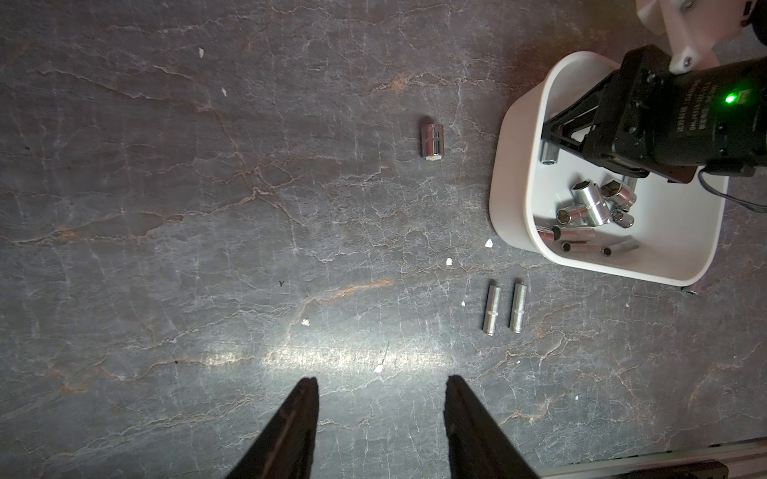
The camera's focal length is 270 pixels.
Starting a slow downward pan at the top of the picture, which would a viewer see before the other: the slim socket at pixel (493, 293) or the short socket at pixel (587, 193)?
the short socket

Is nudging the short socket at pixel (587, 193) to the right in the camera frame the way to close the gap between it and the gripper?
no

